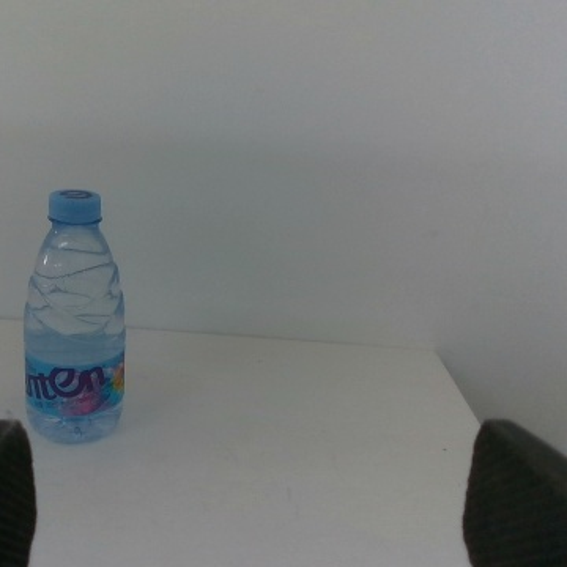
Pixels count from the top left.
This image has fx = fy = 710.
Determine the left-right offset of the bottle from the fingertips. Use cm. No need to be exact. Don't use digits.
left nine centimetres
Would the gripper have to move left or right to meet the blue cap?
left
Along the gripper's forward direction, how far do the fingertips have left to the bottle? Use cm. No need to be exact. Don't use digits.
thirty-one centimetres
